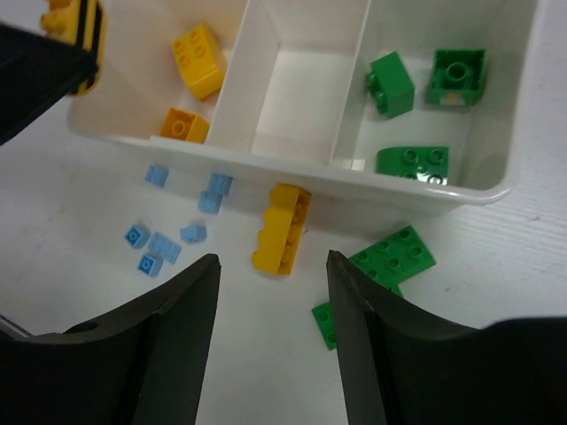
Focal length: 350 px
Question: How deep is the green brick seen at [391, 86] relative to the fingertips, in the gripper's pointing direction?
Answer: 13.5 centimetres.

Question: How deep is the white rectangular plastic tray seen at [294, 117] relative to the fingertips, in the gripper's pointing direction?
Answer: 16.6 centimetres.

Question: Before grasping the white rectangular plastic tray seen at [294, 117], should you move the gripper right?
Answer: Yes.

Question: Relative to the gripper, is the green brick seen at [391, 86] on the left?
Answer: No.

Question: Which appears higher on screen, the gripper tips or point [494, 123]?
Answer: Point [494, 123].

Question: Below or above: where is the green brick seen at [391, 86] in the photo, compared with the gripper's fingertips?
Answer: Above.

